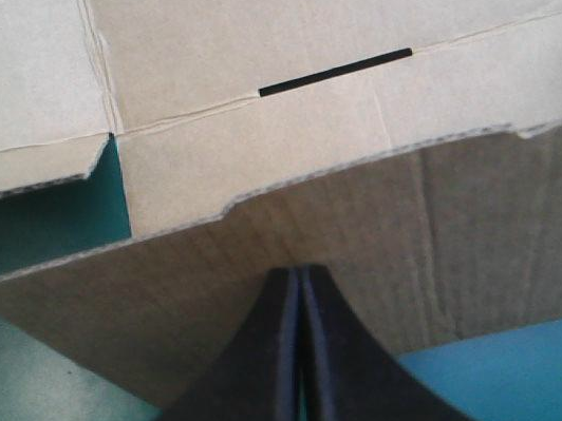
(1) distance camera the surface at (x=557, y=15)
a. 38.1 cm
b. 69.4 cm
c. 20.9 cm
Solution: c
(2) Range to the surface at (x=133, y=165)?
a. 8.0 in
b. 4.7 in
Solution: a
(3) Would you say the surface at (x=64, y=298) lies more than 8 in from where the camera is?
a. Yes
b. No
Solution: b
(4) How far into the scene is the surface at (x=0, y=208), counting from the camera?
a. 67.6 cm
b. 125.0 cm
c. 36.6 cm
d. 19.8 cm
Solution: d
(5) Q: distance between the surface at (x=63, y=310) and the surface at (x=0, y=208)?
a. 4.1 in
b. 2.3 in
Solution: a
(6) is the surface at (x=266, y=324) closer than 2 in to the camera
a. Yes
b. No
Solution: b
